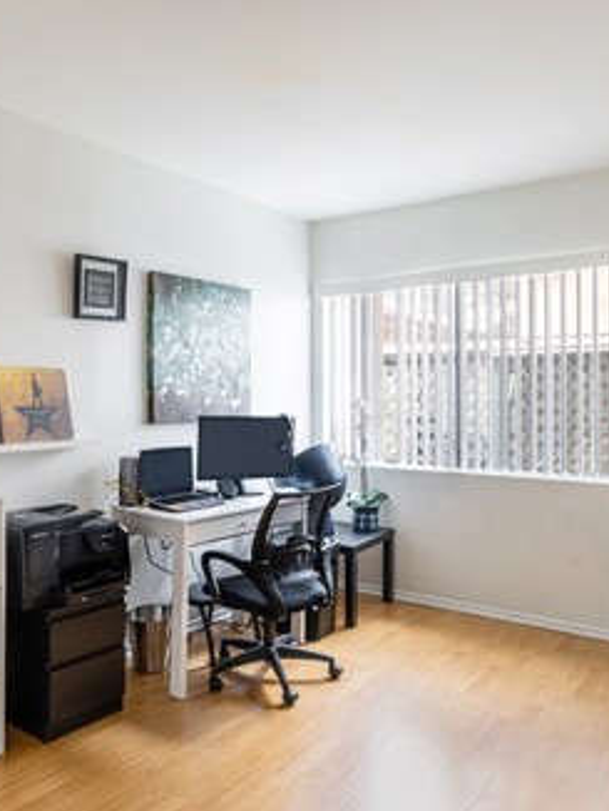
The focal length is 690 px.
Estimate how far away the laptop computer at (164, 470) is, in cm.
350.0
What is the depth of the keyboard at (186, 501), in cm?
341.6
